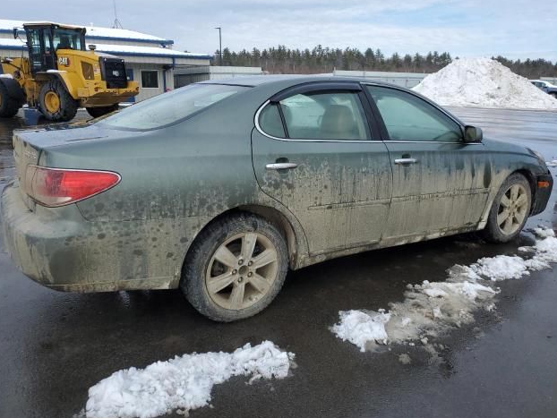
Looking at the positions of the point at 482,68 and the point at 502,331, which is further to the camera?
the point at 482,68

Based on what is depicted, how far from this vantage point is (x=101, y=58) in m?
15.8

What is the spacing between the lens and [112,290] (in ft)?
8.90

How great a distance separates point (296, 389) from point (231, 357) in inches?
17.8

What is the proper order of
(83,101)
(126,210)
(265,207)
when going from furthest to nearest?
(83,101) > (265,207) > (126,210)

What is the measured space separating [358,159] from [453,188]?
1125 mm

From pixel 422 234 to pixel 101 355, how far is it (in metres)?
2.65

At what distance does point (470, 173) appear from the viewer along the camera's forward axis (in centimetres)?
412

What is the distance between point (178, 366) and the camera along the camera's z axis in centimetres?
260

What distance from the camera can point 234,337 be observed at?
2.94 m

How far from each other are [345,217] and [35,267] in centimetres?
202

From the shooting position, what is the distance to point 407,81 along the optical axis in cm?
5424

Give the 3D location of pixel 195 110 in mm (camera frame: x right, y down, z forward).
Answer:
(-548, -652, 3074)

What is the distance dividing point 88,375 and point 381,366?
1.65m

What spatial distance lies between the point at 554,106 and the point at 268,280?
39.0m

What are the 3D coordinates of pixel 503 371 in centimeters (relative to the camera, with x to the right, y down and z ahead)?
(131, 94, 269)

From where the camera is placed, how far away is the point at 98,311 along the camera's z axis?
3265 millimetres

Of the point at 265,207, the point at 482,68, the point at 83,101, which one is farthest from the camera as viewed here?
the point at 482,68

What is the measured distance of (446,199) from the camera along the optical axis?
397 cm

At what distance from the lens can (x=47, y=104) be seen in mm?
16262

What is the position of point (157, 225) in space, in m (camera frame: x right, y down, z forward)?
(-0.70, 0.09, 2.68)

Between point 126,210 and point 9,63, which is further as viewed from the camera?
point 9,63
